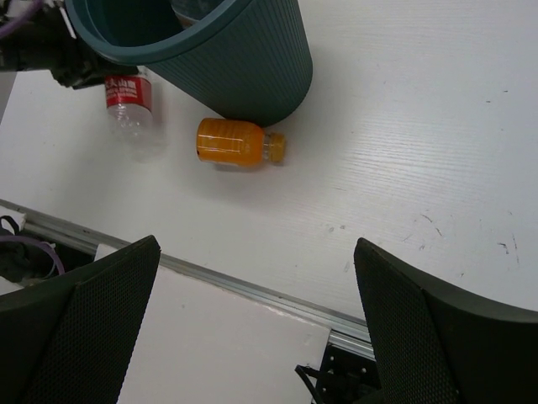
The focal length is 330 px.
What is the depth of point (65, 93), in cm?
65.3
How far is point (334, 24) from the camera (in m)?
0.477
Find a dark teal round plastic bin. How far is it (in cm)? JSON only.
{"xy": [241, 61], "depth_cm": 31.6}
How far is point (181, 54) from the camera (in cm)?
26.7
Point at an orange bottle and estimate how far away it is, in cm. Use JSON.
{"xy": [230, 142], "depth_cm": 43.6}
